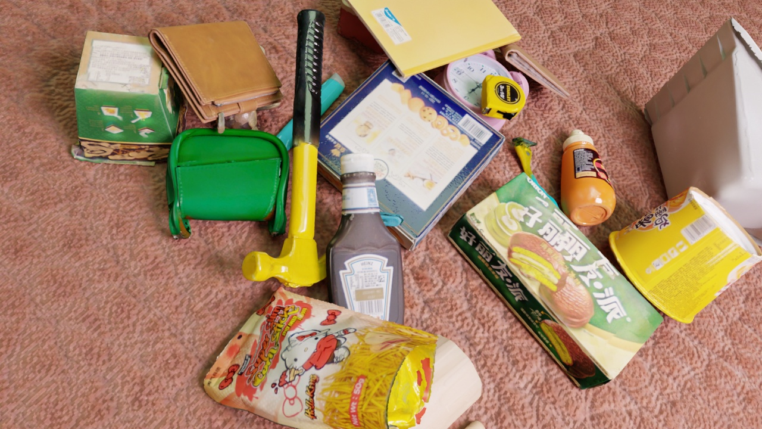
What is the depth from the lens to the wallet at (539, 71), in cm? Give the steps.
Edge pixels: (503, 46), (567, 98)
Actual span across the line of sight ≈ 12.0 cm
Apparent span = sqrt((567 - 503)^2 + (98 - 46)^2) = 82 px
Focal length ≈ 550 px
Depth = focal length * actual span / apparent span = 550 * 12.0 / 82 = 80.5 cm
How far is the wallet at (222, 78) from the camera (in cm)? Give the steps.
Edge pixels: (150, 30), (279, 103)
Actual span across the line of sight ≈ 16.2 cm
Apparent span = sqrt((279 - 150)^2 + (103 - 30)^2) = 148 px
Depth = focal length * actual span / apparent span = 550 * 16.2 / 148 = 60.2 cm
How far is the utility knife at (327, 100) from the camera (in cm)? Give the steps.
Edge pixels: (341, 78), (283, 143)
Actual span across the line of sight ≈ 11.2 cm
Apparent span = sqrt((341 - 283)^2 + (143 - 78)^2) = 87 px
Depth = focal length * actual span / apparent span = 550 * 11.2 / 87 = 70.8 cm
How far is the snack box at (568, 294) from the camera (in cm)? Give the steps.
Edge pixels: (478, 202), (629, 361)
Actual span across the line of sight ≈ 25.8 cm
Apparent span = sqrt((629 - 478)^2 + (361 - 202)^2) = 219 px
Depth = focal length * actual span / apparent span = 550 * 25.8 / 219 = 64.8 cm
